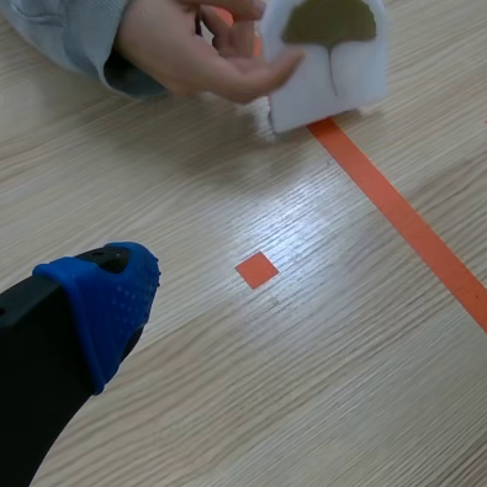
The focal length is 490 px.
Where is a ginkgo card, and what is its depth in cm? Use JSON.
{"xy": [323, 11], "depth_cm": 29.1}
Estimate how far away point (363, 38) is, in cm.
31.0
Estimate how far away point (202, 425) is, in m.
0.264
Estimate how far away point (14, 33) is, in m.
0.388
